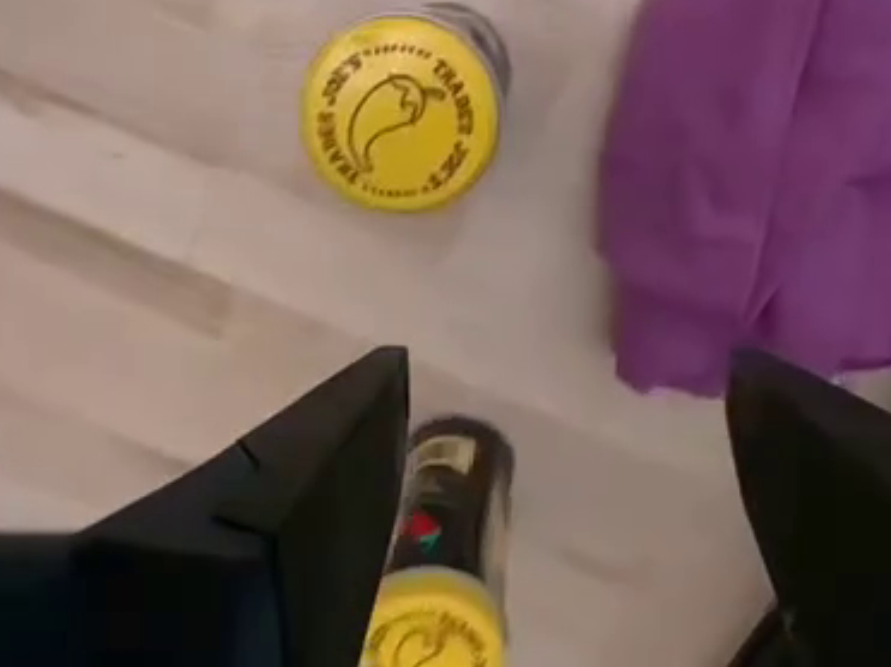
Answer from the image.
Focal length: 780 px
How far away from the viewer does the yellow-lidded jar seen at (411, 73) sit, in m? 0.184
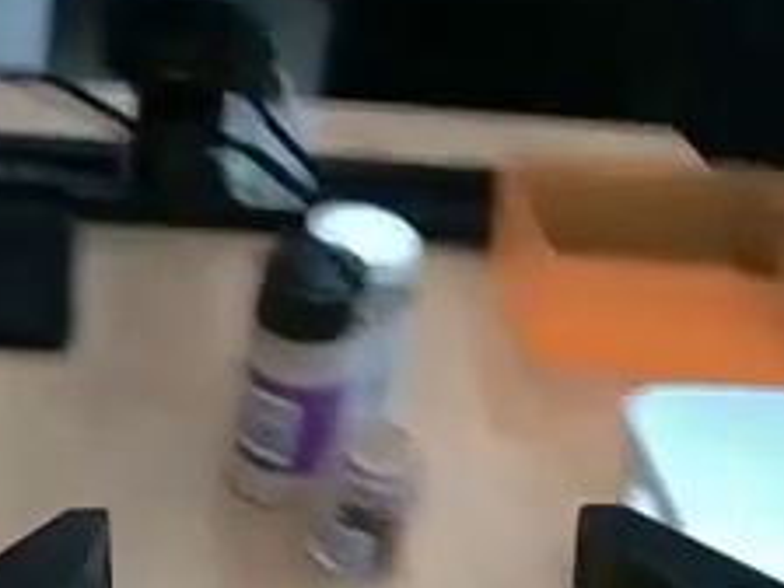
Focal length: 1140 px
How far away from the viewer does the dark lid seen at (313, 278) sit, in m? 0.440
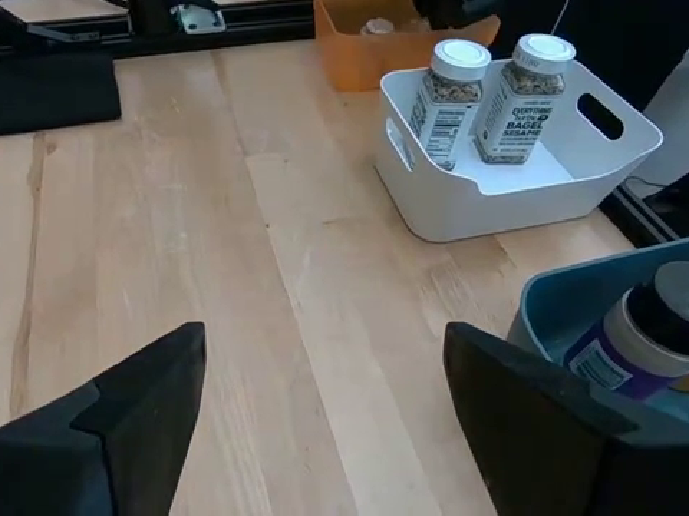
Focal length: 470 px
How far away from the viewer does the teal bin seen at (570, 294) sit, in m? 0.293
